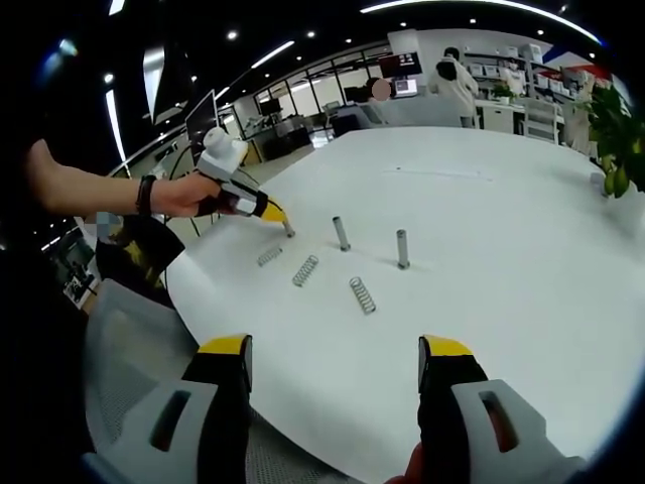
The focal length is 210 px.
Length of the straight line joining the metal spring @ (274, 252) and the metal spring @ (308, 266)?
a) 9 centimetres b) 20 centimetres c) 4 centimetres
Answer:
a) 9 centimetres
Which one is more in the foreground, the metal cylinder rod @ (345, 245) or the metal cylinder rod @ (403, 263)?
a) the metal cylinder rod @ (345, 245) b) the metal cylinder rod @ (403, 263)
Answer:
b) the metal cylinder rod @ (403, 263)
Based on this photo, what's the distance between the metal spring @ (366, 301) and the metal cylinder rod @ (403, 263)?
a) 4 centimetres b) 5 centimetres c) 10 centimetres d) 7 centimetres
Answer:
d) 7 centimetres
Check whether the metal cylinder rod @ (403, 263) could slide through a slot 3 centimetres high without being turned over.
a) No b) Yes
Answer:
a) No
